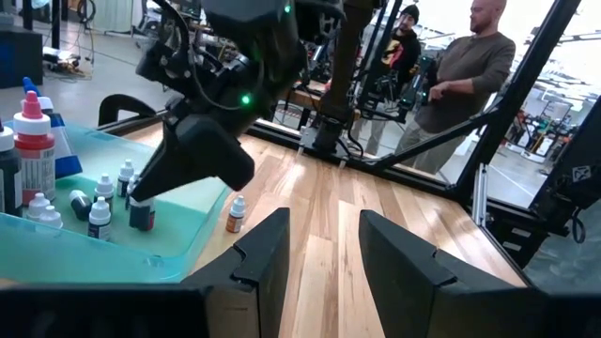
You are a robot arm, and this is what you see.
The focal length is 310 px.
forward distance from fingertips along the gripper's axis to the bottle @ 237,211 (centimetres) = 23.7
gripper lateral delta to the bottle @ 237,211 (centimetres; count right as positive) = -9.1
